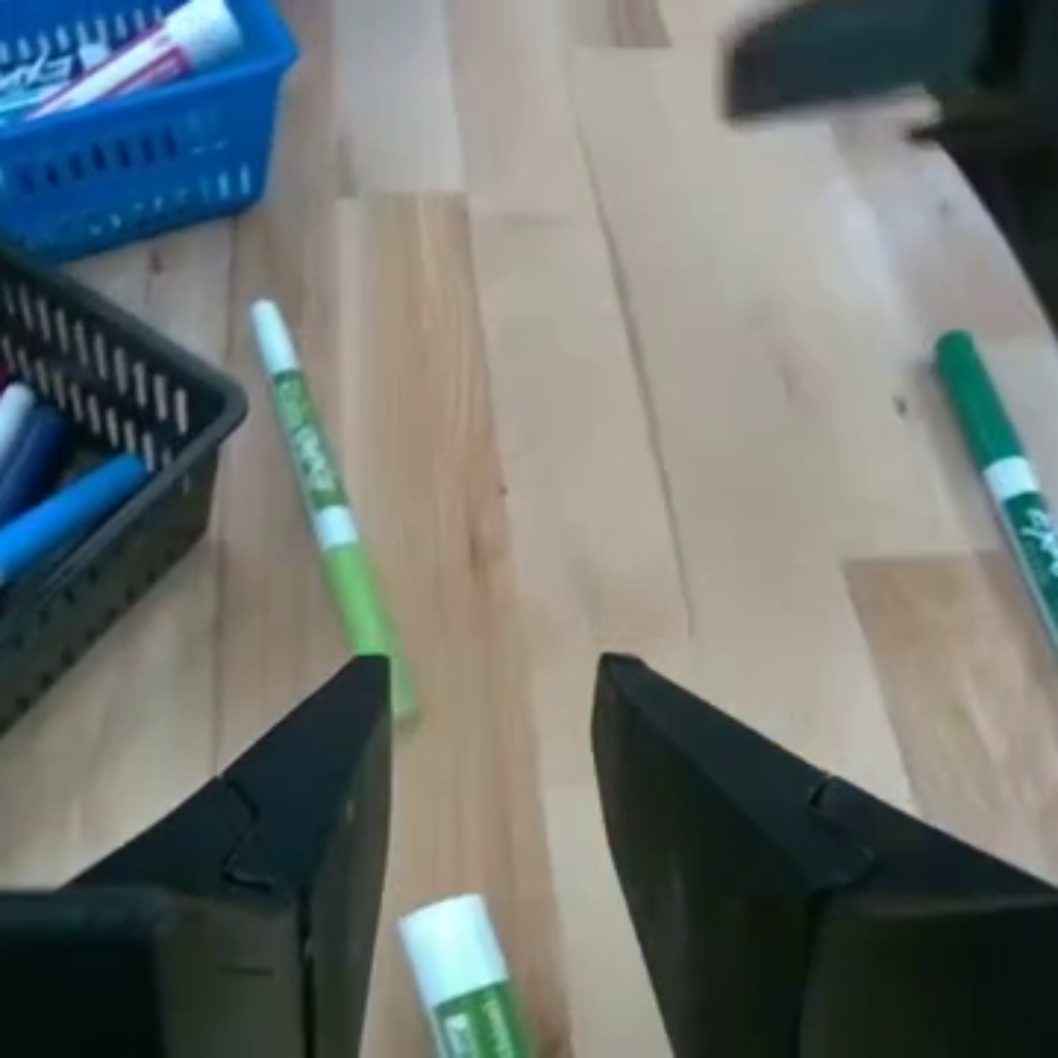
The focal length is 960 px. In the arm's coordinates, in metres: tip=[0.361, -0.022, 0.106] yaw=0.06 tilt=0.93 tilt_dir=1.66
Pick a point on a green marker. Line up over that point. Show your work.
Green marker: at (1047, 571)
Where the gripper would land: (482, 904)
Offset right in the image ≈ 0.149 m
Offset up in the image ≈ 0.081 m
Image right, in the arm's axes = (cos(yaw), sin(yaw)) = (cos(0.06), sin(0.06)) = (0.998, 0.060)
Image up, in the arm's axes = (-sin(yaw), cos(yaw)) = (-0.060, 0.998)
Move = offset right × image right + offset up × image up = 0.149 × (0.998, 0.060) + 0.081 × (-0.060, 0.998) = (0.144, 0.090) m
Goal = tip + move = (0.361, -0.022) + (0.144, 0.090) = (0.505, 0.068) m
Distance to move = √(0.144² + 0.090²) = 0.170 m
Lined up before the move (within 0.02 m)? 0.170 ≥ 0.02, so no
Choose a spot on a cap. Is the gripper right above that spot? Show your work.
Cap: at (448, 936)
Where the gripper would land: (482, 904)
Offset right in the image ≈ -0.007 m
Offset up in the image ≈ -0.007 m
Image right, in the arm's axes = (cos(yaw), sin(yaw)) = (cos(0.06), sin(0.06)) = (0.998, 0.060)
Image up, in the arm's axes = (-sin(yaw), cos(yaw)) = (-0.060, 0.998)
Move = offset right × image right + offset up × image up = -0.007 × (0.998, 0.060) + (-0.007) × (-0.060, 0.998) = (-0.007, -0.007) m
Goal = tip + move = (0.361, -0.022) + (-0.007, -0.007) = (0.354, -0.029) m
Distance to move = √((-0.007)² + (-0.007)²) = 0.010 m
Lined up (within 0.02 m)? 0.010 < 0.02, so yes
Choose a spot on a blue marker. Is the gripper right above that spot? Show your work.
Blue marker: at (16, 545)
Where the gripper would land: (482, 904)
Offset right in the image ≈ -0.107 m
Offset up in the image ≈ 0.079 m
Image right, in the arm's axes = (cos(yaw), sin(yaw)) = (cos(0.06), sin(0.06)) = (0.998, 0.060)
Image up, in the arm's axes = (-sin(yaw), cos(yaw)) = (-0.060, 0.998)
Move = offset right × image right + offset up × image up = -0.107 × (0.998, 0.060) + 0.079 × (-0.060, 0.998) = (-0.112, 0.072) m
Goal = tip + move = (0.361, -0.022) + (-0.112, 0.072) = (0.249, 0.050) m
Distance to move = √((-0.112)² + 0.072²) = 0.133 m
Lined up (within 0.02 m)? 0.133 ≥ 0.02, so no
